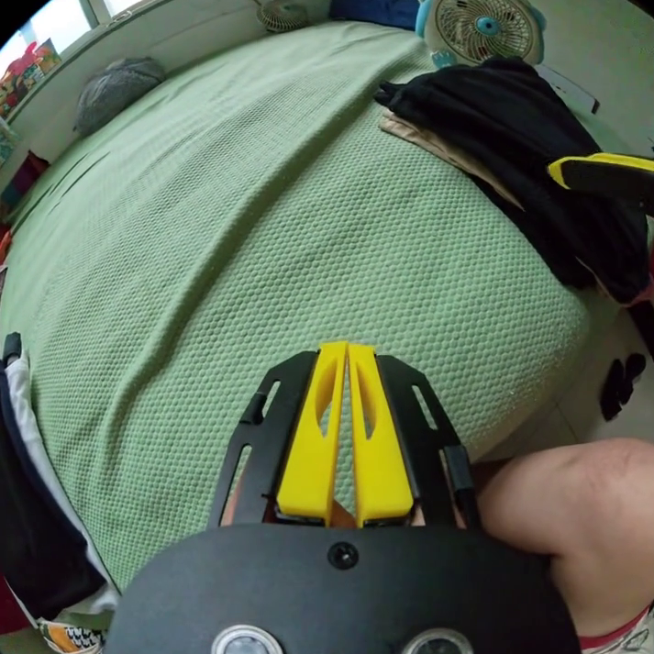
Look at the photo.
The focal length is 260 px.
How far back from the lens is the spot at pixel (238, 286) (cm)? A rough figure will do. About 24 cm.
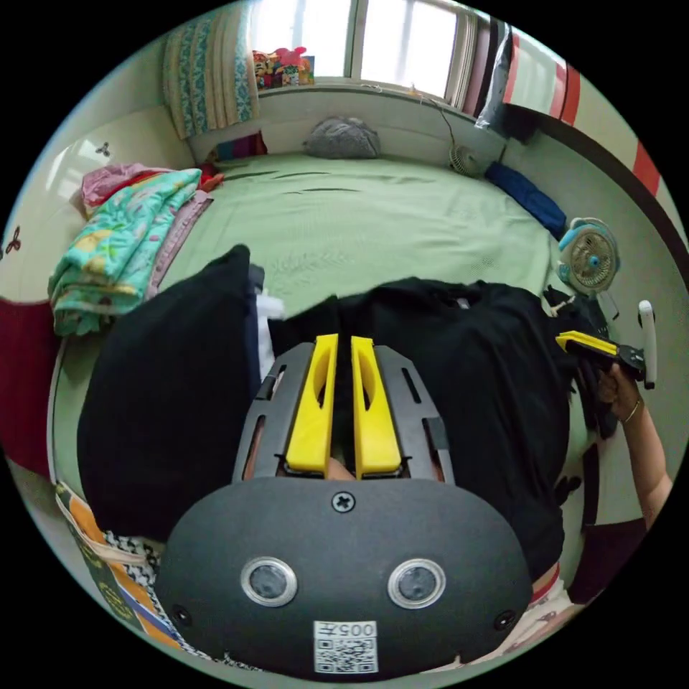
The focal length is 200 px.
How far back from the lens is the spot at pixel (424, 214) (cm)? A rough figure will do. About 49 cm.
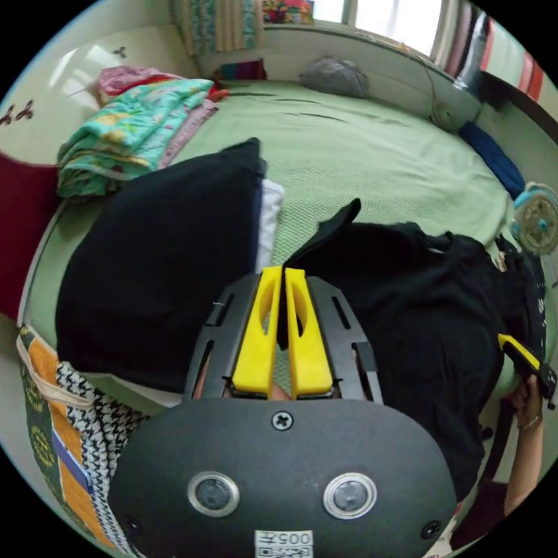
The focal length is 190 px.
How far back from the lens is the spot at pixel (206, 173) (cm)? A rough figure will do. About 23 cm.
